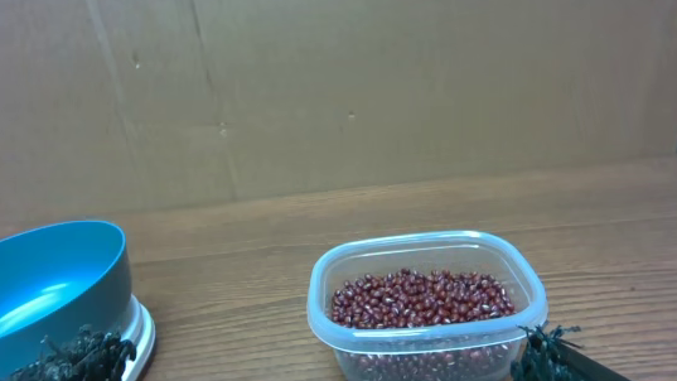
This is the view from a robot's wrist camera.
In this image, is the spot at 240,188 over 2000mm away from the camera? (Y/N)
N
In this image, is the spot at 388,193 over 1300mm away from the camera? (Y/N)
N
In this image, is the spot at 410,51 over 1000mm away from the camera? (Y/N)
N
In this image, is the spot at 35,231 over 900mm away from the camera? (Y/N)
N
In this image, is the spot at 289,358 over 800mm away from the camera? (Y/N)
N
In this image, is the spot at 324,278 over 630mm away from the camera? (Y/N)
N
